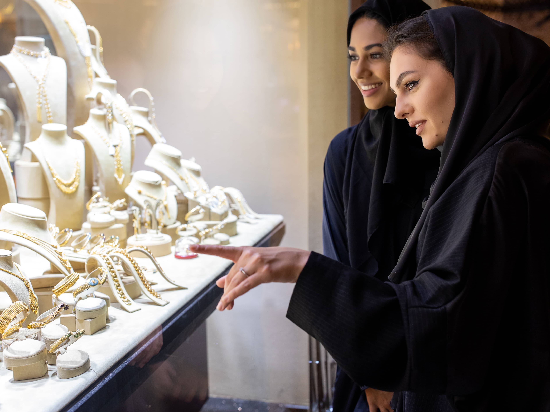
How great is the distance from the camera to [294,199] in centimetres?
322

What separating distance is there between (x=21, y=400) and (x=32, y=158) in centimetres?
120

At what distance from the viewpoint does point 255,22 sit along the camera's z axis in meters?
3.11

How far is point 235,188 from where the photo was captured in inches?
126

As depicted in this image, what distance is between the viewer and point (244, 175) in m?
3.24

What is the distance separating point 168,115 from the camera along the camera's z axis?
3.26 meters

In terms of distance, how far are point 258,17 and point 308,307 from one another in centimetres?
254

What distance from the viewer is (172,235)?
7.68 feet

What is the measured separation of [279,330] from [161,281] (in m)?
1.36

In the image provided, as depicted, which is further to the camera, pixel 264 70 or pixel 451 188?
pixel 264 70

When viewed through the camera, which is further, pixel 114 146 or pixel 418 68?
pixel 114 146

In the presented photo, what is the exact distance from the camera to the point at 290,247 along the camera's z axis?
91 cm

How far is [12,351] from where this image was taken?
1133 mm

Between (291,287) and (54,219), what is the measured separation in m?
1.18

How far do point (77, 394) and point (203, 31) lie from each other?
2437 mm

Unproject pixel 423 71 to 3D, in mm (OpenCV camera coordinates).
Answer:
(257, -233, 1011)

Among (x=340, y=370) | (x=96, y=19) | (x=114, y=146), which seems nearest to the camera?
(x=340, y=370)

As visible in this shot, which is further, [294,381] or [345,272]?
[294,381]

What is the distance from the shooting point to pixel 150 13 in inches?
124

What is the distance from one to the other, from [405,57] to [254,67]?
221 centimetres

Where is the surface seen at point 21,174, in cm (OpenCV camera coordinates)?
(-90, -11, 199)

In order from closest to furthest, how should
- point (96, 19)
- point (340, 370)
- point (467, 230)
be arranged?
1. point (467, 230)
2. point (340, 370)
3. point (96, 19)

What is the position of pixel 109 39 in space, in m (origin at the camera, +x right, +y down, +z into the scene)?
(-0.93, -0.94, 3.19)
